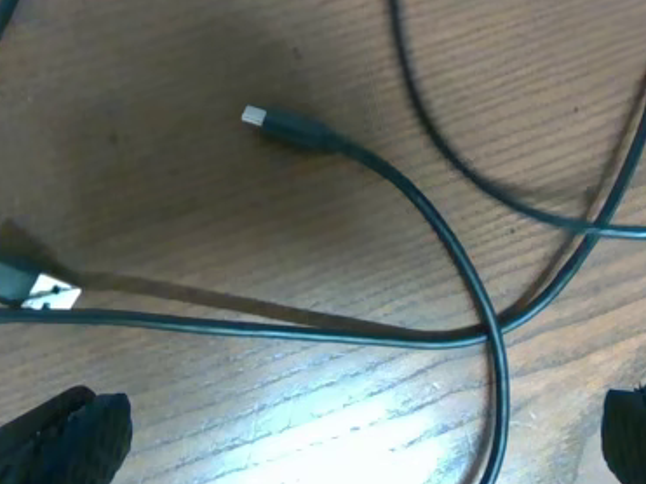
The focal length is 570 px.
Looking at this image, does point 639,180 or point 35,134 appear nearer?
point 35,134

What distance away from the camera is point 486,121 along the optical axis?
203mm

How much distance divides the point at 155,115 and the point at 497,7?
13.0cm

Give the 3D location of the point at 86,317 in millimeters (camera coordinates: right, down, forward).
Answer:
(-73, 23, 182)

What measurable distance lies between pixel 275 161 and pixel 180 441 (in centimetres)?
9.6

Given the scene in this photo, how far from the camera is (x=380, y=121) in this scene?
198mm

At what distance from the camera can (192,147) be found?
19.1cm

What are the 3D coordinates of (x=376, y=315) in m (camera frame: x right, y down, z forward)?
(0.019, 0.025, 0.194)

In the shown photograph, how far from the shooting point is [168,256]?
0.188 meters

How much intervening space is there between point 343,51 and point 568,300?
0.122m

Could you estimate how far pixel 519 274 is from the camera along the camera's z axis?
0.660 ft

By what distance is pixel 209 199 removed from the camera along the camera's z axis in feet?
0.624

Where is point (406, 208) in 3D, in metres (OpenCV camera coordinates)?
(0.030, -0.012, 0.198)

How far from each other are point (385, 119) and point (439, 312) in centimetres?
7.1

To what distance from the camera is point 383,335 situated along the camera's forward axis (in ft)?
0.638

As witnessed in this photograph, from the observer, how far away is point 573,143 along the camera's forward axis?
206 mm

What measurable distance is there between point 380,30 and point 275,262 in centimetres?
9.1

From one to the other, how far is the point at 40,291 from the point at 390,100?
0.129 meters

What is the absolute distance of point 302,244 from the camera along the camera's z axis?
7.59 inches
